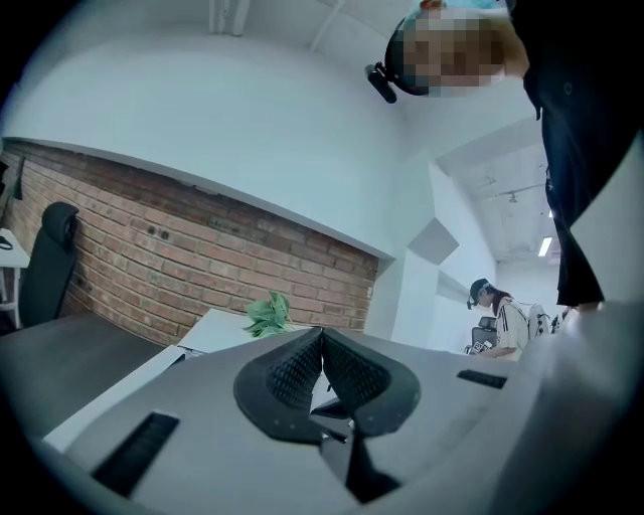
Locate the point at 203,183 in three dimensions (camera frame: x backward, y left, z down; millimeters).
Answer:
(-438, 426, -263)

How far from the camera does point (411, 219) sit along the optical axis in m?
0.74

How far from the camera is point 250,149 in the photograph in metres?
0.48

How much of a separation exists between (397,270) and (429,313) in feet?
1.26

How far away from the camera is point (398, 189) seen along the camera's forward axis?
865 mm

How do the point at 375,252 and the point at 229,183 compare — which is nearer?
the point at 229,183

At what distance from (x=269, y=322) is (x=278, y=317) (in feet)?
0.09

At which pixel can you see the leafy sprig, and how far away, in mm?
(268, 314), 362 mm

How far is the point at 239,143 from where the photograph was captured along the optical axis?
0.46 metres

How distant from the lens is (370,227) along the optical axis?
70.7cm

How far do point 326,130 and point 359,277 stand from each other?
804mm

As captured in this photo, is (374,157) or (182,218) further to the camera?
(374,157)

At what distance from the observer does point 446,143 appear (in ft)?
2.34

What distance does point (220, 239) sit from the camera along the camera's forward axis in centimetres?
53.8

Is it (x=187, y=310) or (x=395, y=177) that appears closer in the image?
(x=187, y=310)

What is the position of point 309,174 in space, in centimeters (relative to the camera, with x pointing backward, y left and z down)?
(-58.3, 5.0, -33.8)

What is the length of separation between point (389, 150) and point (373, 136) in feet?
0.51

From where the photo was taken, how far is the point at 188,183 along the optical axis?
1.526 feet
